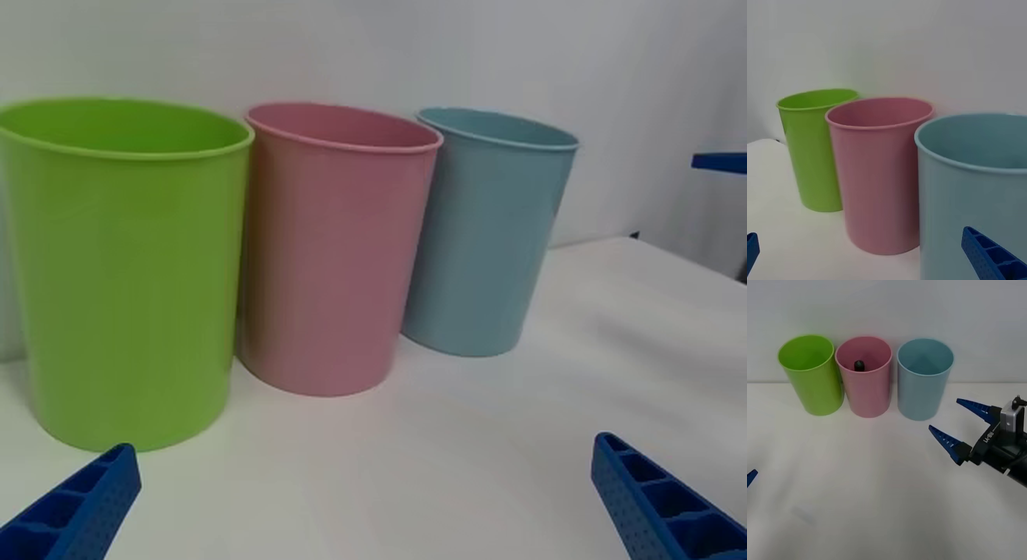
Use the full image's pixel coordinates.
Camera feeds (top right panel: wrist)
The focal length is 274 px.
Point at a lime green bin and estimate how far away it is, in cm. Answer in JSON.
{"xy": [814, 145], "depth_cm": 49.6}
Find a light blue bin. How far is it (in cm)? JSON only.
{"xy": [976, 214], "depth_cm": 24.9}
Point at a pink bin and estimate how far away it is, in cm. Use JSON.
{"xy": [880, 172], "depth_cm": 37.1}
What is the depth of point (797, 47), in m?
0.68
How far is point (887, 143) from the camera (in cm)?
34.7
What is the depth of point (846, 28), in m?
0.54
